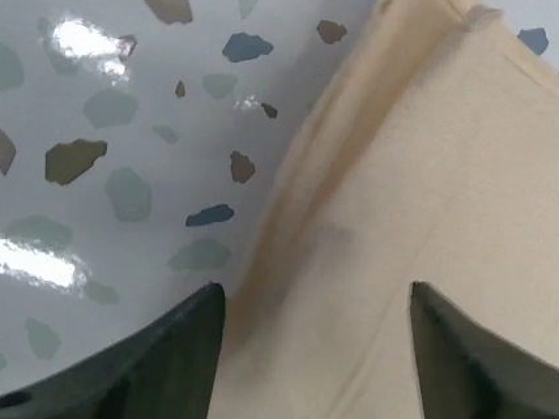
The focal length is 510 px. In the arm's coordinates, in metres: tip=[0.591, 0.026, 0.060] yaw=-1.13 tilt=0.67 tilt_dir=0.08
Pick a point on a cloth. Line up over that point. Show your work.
Cloth: pixel (448, 165)
Where the gripper would land: (291, 248)
Error right in the picture: about 0.061 m
Error up in the picture: about 0.029 m
Picture right, in the arm's axes = (cos(yaw), sin(yaw)) = (cos(-1.13), sin(-1.13)) = (0.427, -0.904)
Picture up, in the arm's axes = (-sin(yaw), cos(yaw)) = (0.904, 0.427)
Move = error right * picture right + error up * picture up = 0.061 * (0.427, -0.904) + 0.029 * (0.904, 0.427) = (0.052, -0.043) m
Goal = tip + move = (0.591, 0.026) + (0.052, -0.043) = (0.643, -0.017) m
Distance to move = sqrt(0.052^2 + (-0.043)^2) = 0.067 m
Already lined up (within 0.02 m)? 0.067 >= 0.02, so no
